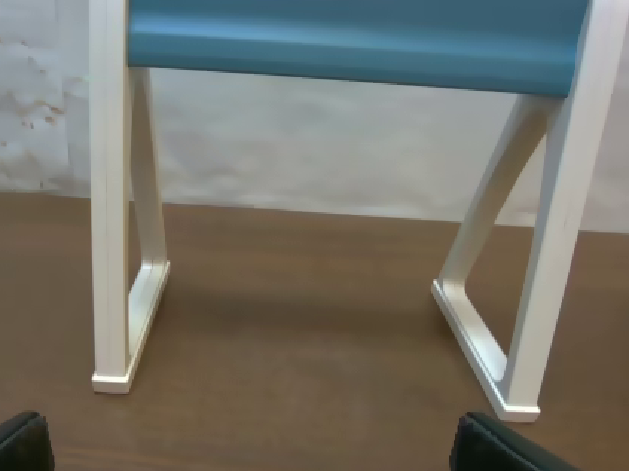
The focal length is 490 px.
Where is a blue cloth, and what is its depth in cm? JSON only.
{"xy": [470, 43], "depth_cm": 27.5}
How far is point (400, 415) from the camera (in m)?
0.335
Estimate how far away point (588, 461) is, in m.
0.310
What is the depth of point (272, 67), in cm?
28.2
